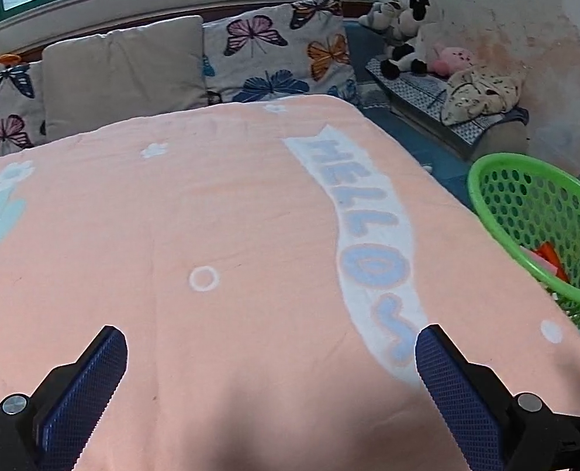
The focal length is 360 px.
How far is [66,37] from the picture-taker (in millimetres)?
1414

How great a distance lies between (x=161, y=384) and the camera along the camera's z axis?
0.703 ft

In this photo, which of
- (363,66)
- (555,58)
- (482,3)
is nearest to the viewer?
(555,58)

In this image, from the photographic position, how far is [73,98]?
38.09 inches

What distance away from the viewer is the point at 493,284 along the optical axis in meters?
0.277

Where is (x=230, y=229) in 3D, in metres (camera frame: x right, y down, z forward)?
(-0.056, -0.006, 0.340)

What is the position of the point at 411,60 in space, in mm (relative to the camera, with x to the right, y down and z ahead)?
(461, -643, 1172)

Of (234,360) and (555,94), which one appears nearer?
(234,360)

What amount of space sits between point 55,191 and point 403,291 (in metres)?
0.433

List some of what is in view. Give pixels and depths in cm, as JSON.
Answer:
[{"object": "basket", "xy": [556, 228], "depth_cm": 45.0}, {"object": "table", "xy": [182, 252], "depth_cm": 31.4}]

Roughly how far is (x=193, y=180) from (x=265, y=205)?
0.103m

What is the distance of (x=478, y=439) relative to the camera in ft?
0.223

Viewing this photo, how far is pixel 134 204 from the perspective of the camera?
375 millimetres

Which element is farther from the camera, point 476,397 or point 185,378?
point 185,378

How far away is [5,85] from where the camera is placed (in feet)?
2.799

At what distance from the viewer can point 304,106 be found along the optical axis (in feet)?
1.916

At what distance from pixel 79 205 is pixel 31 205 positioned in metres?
0.084

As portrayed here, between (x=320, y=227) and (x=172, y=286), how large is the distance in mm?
147
